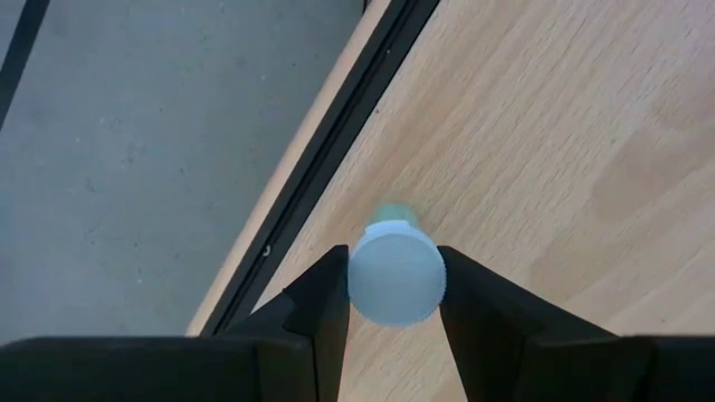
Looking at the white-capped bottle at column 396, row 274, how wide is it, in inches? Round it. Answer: 1 inch, roughly.
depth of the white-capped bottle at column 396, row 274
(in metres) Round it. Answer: The camera is 0.09 metres from the white-capped bottle at column 396, row 274.
